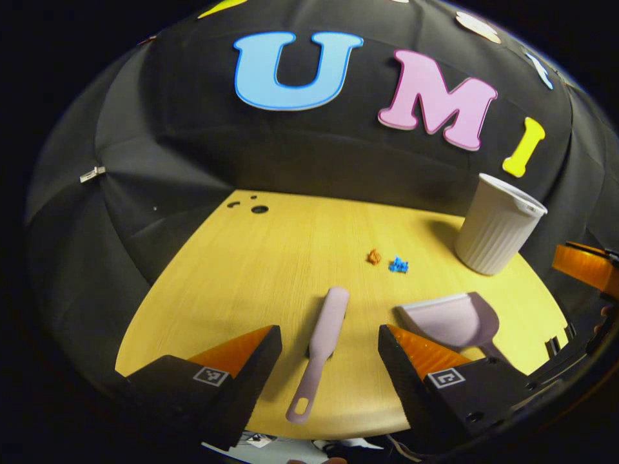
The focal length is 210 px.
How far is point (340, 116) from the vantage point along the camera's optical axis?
0.437m

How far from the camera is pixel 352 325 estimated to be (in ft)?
0.978

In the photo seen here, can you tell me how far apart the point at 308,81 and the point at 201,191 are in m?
0.491

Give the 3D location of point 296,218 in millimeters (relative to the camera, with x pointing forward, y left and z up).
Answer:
(550, 34, 42)

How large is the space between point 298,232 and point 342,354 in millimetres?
327

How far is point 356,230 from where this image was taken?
1.715 feet

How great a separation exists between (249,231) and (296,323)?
28.6 cm

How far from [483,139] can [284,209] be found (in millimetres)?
668

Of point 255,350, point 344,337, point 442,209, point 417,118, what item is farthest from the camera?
point 442,209

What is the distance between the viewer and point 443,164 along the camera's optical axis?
0.495 meters

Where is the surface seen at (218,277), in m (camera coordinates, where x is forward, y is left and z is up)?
(0.361, 0.176, -0.097)

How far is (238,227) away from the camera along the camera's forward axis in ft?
1.627

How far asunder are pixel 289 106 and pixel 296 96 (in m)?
0.031

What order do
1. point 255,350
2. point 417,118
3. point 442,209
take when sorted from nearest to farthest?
point 255,350, point 417,118, point 442,209

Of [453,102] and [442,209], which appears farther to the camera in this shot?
[442,209]

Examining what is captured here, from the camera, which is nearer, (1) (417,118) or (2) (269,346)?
(2) (269,346)

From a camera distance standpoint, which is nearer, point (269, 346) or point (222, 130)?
point (269, 346)

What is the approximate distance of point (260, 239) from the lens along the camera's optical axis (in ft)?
1.532

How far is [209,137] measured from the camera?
1.567ft

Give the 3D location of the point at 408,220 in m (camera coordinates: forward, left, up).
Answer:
(0.588, -0.307, 0.041)

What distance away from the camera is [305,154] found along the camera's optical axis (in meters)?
0.530

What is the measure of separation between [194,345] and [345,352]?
23.4 centimetres

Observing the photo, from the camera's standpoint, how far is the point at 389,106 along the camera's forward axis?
1.295 ft
